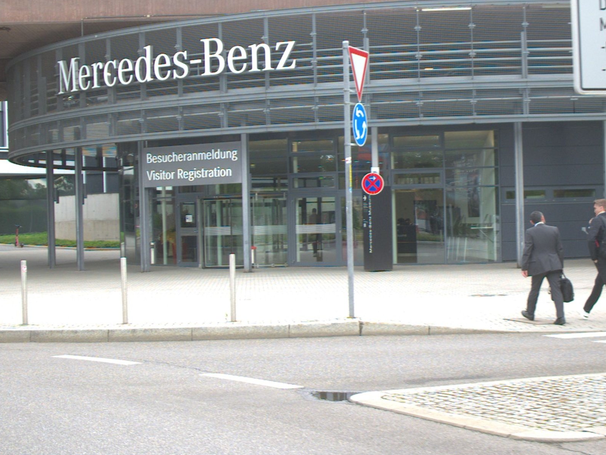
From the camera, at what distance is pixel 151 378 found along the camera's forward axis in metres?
12.9

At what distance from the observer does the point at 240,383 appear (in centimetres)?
1257

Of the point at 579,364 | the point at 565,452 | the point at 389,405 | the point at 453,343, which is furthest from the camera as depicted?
the point at 453,343

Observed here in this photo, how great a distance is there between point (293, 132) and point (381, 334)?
78.3 ft

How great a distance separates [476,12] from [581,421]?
3181cm

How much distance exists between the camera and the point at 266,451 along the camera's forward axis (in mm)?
8818

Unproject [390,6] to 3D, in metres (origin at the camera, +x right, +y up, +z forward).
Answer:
(2.34, 5.86, 34.96)

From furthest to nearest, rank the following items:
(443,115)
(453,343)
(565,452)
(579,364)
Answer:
(443,115)
(453,343)
(579,364)
(565,452)

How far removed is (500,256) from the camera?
39.9 meters

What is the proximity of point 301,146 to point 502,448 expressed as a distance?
3147cm

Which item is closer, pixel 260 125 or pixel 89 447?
pixel 89 447

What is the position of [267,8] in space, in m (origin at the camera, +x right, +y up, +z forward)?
(-1.08, 6.63, 39.93)

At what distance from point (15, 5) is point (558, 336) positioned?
27.5 m

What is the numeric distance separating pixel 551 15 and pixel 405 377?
98.9 ft

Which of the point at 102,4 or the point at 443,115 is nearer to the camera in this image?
the point at 443,115

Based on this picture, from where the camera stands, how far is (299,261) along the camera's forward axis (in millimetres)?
40162

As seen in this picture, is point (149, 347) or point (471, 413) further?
point (149, 347)

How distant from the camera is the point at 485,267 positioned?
36.1 metres

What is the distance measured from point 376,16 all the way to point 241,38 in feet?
18.8

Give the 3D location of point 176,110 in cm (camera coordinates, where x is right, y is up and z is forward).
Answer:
(-370, 340, 3800)

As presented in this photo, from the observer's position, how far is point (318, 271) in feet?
119

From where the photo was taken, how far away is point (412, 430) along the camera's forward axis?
962cm

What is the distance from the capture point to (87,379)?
13097mm
